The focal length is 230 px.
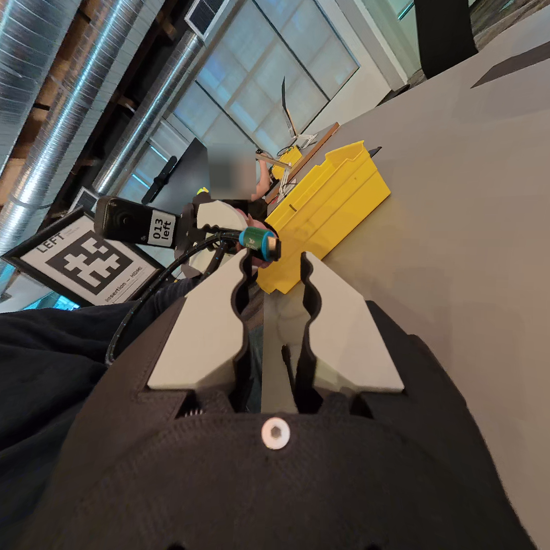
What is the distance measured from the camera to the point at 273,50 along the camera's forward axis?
401.8 centimetres

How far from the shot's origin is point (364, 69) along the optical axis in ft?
13.556

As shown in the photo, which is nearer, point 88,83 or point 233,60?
point 88,83

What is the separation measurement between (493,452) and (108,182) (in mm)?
5364

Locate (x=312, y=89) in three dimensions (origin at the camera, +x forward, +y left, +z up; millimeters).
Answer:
(4259, -685, 3429)

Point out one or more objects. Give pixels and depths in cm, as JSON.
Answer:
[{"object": "framed marker sign", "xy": [83, 261], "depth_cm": 69.1}]

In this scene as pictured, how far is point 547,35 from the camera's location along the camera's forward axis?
1.168ft

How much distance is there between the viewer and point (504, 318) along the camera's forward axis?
0.162 metres

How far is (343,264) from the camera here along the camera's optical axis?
0.368 metres

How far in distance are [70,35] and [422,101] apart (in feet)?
13.016

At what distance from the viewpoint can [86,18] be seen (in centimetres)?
261.4

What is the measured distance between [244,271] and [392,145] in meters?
0.621

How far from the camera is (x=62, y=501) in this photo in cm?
4.3

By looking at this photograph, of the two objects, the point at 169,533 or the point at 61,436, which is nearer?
the point at 169,533

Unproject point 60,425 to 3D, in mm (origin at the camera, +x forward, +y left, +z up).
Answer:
(270, 251, -176)

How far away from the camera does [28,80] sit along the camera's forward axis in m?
1.975

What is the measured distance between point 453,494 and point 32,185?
13.911 feet

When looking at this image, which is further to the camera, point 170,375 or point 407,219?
point 407,219
